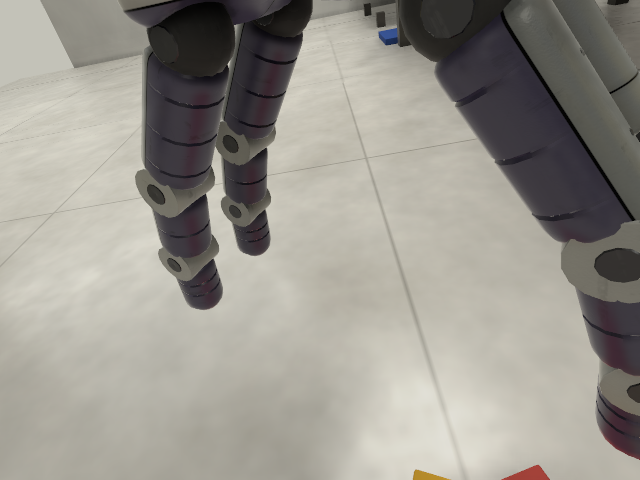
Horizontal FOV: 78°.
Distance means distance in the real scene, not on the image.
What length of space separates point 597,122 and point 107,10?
4132 mm

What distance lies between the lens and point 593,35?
0.424 feet

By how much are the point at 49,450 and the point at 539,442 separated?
0.529m

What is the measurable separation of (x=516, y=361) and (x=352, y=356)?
0.186m

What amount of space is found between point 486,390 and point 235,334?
1.068 ft

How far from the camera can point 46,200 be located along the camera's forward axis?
108.7cm

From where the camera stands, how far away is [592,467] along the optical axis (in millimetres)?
350

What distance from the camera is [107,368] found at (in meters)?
0.545

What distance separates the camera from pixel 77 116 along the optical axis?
74.38 inches

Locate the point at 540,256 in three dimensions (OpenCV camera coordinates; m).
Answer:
(0.320, 0.024, 0.575)

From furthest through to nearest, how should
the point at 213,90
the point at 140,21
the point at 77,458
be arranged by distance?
the point at 77,458 → the point at 213,90 → the point at 140,21

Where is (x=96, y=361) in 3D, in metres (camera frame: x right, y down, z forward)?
(-0.316, 0.172, 0.560)

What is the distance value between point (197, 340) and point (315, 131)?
77.2 cm

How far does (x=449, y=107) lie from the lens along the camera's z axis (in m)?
1.126

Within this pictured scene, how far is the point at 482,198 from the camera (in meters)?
0.723

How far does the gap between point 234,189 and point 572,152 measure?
7.94 inches

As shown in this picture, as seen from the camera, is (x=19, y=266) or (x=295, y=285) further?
(x=19, y=266)

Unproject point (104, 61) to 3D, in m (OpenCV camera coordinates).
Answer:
(-1.908, -1.581, 3.509)

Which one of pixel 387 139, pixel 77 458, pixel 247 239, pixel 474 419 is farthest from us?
pixel 387 139

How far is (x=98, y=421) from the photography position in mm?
478

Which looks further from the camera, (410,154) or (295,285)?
(410,154)

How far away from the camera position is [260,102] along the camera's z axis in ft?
0.687

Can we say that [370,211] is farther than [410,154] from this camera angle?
No
